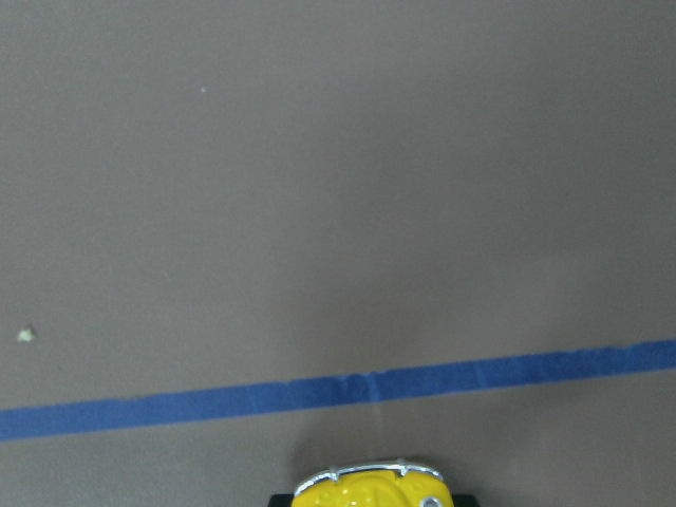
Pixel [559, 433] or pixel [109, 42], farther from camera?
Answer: pixel [559, 433]
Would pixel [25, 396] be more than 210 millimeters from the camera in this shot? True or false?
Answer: false
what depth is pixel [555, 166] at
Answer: 148 millimeters
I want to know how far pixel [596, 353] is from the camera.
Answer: 159 millimeters
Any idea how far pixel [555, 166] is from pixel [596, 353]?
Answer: 62 millimeters
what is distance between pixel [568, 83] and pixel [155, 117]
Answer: 120 millimeters
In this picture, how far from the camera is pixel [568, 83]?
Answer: 143 millimeters
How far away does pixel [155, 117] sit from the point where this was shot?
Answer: 139 millimeters
